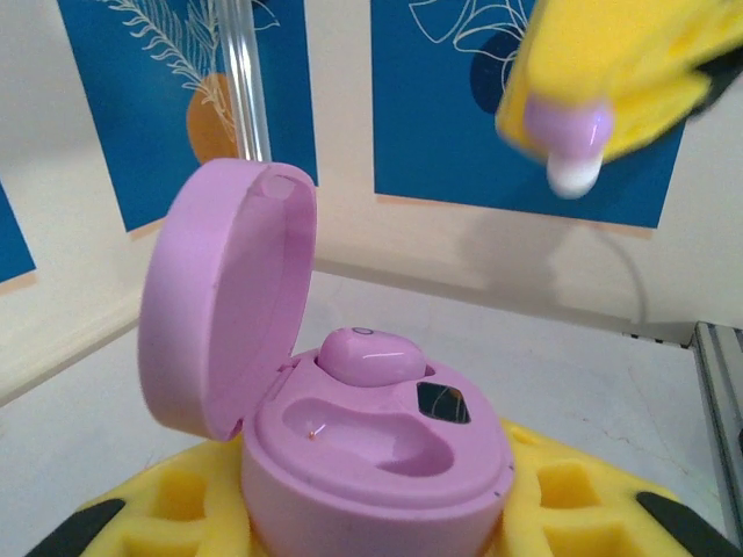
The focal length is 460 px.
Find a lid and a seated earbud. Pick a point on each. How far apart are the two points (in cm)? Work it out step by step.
Lid: at (244, 331), depth ≈ 7.9 cm
Seated earbud: at (360, 356), depth ≈ 8.4 cm
Difference in the image plane ≈ 2.1 cm
Depth difference = 8.4 - 7.9 = 0.5 cm
Straight-line distance = √(difference in the image plane² + depth difference²) = √(2.1² + 0.5²) = 2.2 cm
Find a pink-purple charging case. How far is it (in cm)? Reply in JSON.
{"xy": [337, 461], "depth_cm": 5.8}
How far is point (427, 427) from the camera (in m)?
0.07
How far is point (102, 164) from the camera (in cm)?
59.2
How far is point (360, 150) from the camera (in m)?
0.75
